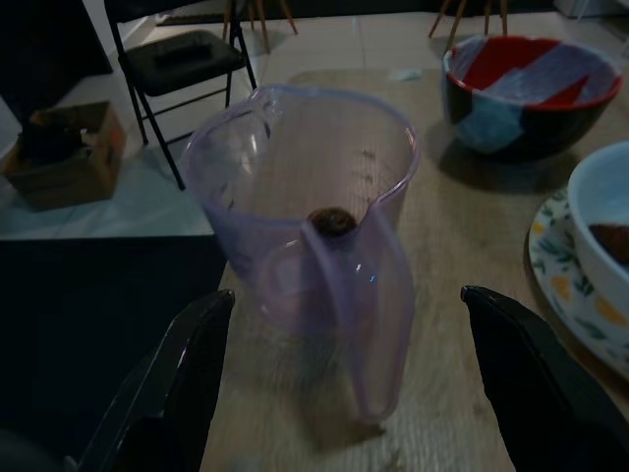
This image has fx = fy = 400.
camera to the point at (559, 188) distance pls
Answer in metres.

0.311 m

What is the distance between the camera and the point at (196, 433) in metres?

0.077 m

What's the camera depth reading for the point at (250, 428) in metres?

0.200 m

